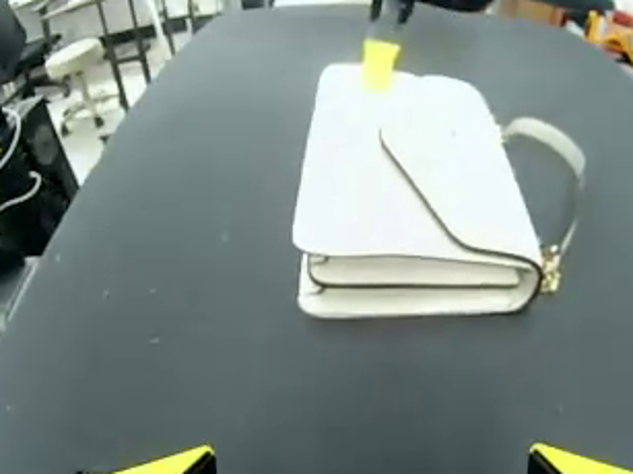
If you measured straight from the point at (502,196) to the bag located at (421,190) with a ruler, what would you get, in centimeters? Looks like 4.8 cm.
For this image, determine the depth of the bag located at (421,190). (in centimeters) The depth is 23.4 cm.
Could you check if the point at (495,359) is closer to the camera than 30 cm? Yep
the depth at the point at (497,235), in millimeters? Depth: 210 mm.
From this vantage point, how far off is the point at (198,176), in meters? Close to 0.353 m.
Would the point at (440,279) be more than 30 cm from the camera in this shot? Nope
